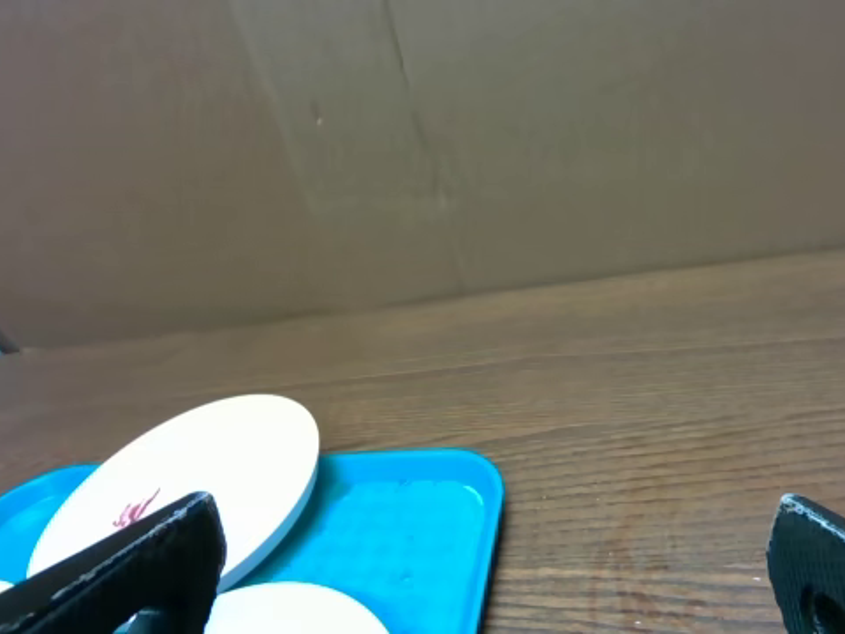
What lateral correction lines the TCP up with the white plate at (235, 449)?
Options: left by 198 millimeters | right by 198 millimeters
left by 198 millimeters

Camera frame question: should the TCP go up or down to point at the tray at (395, 534)?
Options: down | up
down

What's the sideways correction so the jaws line up with the tray at (395, 534)?
Options: left by 61 millimeters | right by 61 millimeters
left by 61 millimeters

Would the hand remain short of the white plate at (235, 449) following a 110 millimeters forward move along its axis?
Options: Yes | No
Yes

If the end effector travels 94 millimeters straight along where it's pointed, does it stop short of the tray at (395, 534)?
Options: Yes | No
Yes

